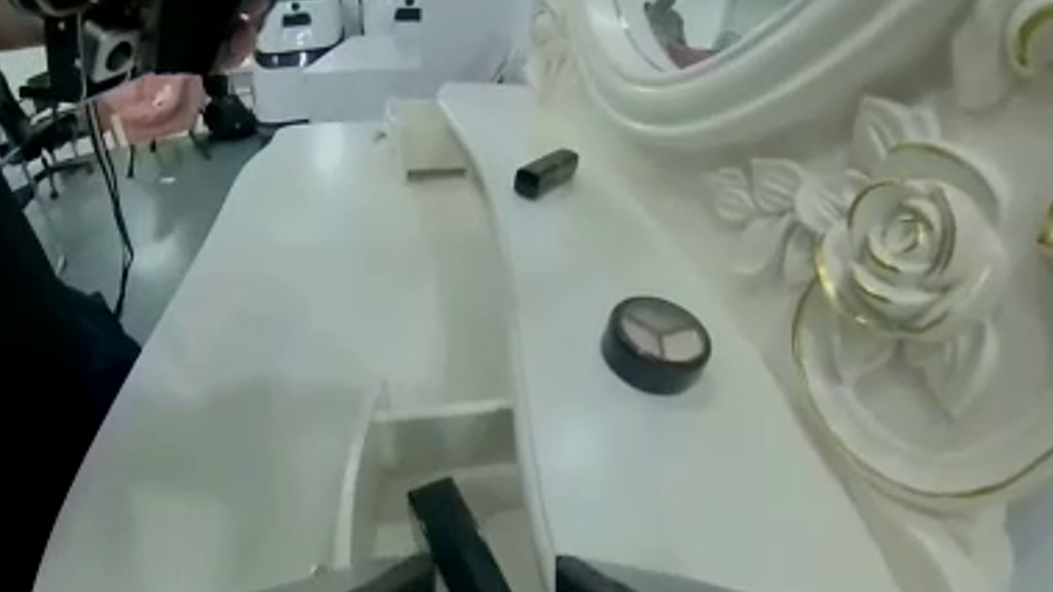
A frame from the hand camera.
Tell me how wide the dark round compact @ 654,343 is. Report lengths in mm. About 46 mm.
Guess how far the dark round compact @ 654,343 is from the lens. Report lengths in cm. About 18.0 cm.
